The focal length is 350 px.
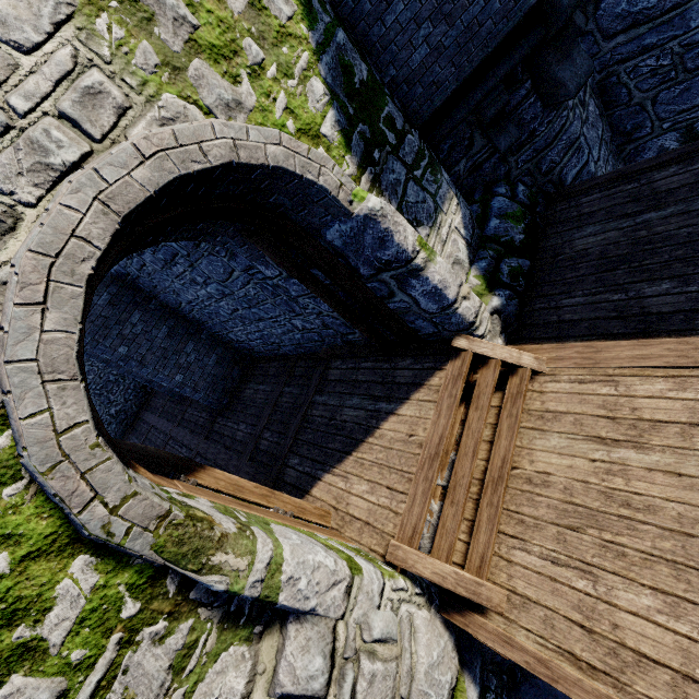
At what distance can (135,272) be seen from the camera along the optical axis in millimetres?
7863

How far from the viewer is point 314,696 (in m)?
2.54

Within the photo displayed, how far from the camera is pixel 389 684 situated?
9.57 ft

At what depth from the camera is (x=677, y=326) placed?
136 inches

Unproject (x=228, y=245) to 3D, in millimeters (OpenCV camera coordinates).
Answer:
(-1571, -1358, 4551)

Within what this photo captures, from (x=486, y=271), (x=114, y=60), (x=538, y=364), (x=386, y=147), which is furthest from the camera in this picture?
(x=486, y=271)

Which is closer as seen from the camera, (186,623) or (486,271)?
(186,623)

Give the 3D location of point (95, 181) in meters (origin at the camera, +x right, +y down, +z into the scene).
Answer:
(-1.46, -0.96, 2.01)

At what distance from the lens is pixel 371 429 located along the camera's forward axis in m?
4.85

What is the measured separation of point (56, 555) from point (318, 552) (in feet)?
5.74

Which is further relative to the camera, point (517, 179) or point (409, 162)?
point (517, 179)

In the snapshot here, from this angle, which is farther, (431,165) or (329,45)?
(431,165)

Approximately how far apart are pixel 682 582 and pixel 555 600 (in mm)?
920

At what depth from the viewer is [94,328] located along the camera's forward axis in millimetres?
8367

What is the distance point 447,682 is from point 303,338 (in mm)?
5765

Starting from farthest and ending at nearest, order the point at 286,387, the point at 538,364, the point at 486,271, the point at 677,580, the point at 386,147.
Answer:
the point at 286,387 > the point at 486,271 > the point at 538,364 > the point at 386,147 > the point at 677,580

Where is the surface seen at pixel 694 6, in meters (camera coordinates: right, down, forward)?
(5.00, -4.98, 5.07)

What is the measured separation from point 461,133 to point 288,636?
6.11 meters

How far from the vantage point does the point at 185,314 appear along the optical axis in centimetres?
934

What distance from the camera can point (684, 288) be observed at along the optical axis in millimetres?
3582

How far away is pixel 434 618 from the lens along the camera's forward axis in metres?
3.54

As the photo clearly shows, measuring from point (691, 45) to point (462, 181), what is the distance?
13.6ft

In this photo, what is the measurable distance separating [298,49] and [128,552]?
4100mm
